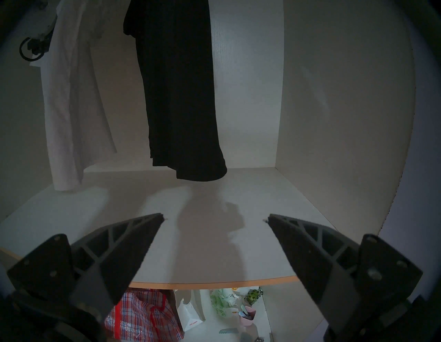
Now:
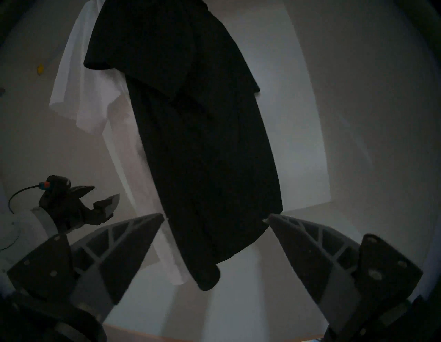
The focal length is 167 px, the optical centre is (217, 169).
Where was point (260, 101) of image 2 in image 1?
[225, 43]
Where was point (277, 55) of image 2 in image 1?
[254, 7]
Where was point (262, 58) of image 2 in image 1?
[238, 4]
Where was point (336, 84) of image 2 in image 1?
[302, 42]
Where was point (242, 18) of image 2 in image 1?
out of view
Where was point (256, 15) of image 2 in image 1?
out of view
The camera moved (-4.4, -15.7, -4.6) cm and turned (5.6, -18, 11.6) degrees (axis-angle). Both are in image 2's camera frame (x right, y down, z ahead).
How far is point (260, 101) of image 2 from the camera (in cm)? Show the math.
Same point in image 1: (225, 43)
Lens distortion: too large to triangulate
Depth by eye ≈ 62.8 cm
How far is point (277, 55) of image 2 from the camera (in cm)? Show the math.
Same point in image 1: (254, 7)
Lens distortion: too large to triangulate
Depth by eye ≈ 56.9 cm
